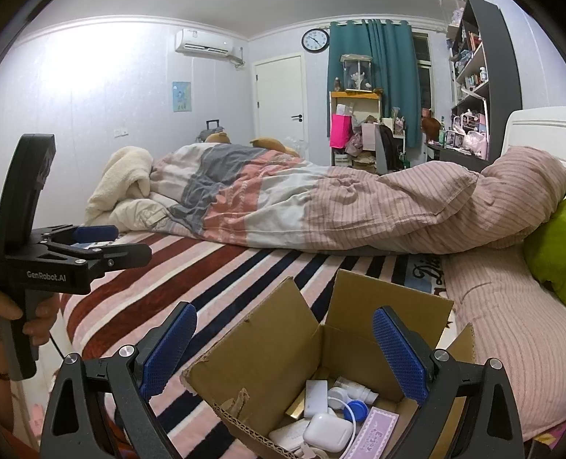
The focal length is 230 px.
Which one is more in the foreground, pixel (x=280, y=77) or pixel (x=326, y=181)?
It's pixel (x=326, y=181).
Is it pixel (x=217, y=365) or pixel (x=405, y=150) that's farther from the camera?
The farther one is pixel (x=405, y=150).
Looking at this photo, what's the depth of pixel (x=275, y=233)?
That's 56.7 cm.
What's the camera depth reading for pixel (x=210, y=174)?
Roughly 77.4 cm.
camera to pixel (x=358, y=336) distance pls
I'd estimate 21.2 cm.
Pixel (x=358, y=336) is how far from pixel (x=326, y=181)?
Roughly 49.2 cm.
